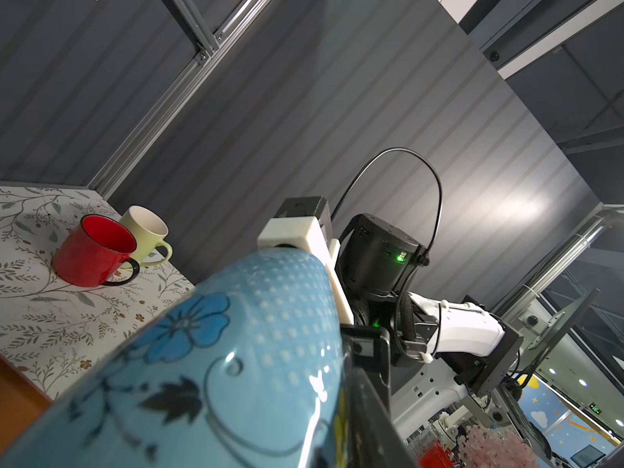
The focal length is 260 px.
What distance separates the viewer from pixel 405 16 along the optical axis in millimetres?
661

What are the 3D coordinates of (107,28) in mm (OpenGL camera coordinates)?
(-352, 329, -453)

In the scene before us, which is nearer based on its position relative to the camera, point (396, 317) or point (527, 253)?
point (396, 317)

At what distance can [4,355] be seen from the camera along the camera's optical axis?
30.3cm

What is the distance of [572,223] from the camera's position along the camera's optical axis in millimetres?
720

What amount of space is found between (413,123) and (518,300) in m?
0.543

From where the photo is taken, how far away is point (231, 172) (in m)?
0.709

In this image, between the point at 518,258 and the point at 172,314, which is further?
the point at 518,258

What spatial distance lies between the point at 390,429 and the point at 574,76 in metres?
3.293

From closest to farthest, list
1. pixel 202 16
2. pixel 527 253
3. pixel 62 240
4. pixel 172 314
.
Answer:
1. pixel 172 314
2. pixel 62 240
3. pixel 202 16
4. pixel 527 253

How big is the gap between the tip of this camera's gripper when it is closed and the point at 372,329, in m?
0.089

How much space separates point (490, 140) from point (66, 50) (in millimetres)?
915

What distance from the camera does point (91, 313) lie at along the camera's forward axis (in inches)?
16.56

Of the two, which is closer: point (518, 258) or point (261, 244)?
point (261, 244)

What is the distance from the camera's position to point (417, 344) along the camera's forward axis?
0.857 ft

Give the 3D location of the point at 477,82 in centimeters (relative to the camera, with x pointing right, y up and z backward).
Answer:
(43.0, 36.6, -67.8)

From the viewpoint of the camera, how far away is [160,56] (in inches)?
22.75

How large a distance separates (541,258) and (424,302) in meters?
0.642

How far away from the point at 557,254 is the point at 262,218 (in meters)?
0.822

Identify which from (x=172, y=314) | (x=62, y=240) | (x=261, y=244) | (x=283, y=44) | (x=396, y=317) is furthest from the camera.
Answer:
(x=283, y=44)

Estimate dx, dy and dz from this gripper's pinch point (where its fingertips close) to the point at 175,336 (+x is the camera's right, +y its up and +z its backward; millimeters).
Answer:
(-31, 29, 33)

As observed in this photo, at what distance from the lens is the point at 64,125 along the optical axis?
51.8 cm

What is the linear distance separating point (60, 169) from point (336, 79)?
671 millimetres

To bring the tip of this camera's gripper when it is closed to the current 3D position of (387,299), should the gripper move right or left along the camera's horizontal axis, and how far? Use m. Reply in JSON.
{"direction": "right", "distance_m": 0.070}

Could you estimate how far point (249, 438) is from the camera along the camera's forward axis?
4.7 cm

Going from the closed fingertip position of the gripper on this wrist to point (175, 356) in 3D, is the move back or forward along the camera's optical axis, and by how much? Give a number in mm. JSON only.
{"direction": "back", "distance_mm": 39}

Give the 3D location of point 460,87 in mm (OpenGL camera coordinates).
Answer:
(385, 355, -680)
